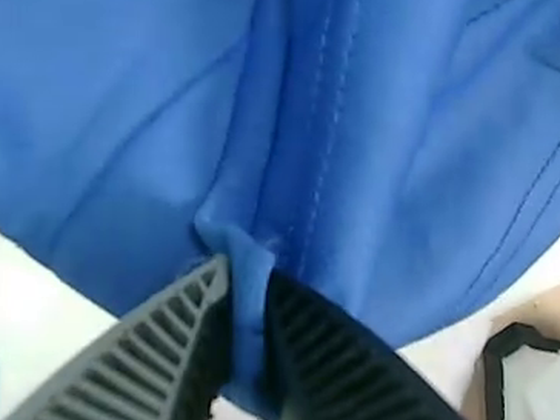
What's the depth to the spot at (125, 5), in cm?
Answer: Estimated at 15.1cm.
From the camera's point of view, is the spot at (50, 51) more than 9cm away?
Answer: Yes.
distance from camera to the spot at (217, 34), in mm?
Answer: The spot at (217, 34) sits about 156mm away.
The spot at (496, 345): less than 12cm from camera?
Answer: No.
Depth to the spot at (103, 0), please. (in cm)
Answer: The camera is 15.0cm from the spot at (103, 0).
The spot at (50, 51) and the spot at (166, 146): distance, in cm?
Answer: My estimate is 3.3cm.
